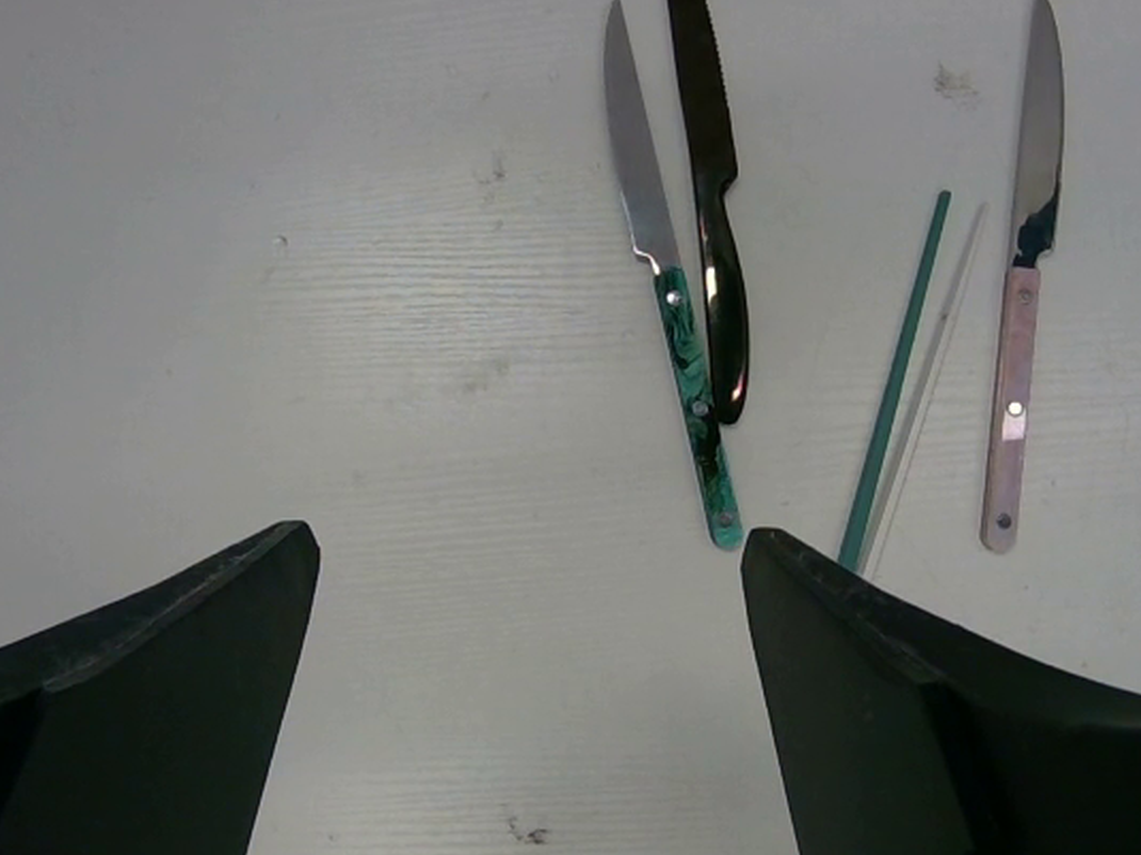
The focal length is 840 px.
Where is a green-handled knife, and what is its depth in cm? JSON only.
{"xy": [632, 137], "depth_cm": 34.6}
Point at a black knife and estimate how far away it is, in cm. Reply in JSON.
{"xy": [692, 35], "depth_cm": 34.4}
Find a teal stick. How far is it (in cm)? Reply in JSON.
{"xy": [854, 540], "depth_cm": 33.6}
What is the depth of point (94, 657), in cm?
8.6
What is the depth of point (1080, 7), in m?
0.34
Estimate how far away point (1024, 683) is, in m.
0.08
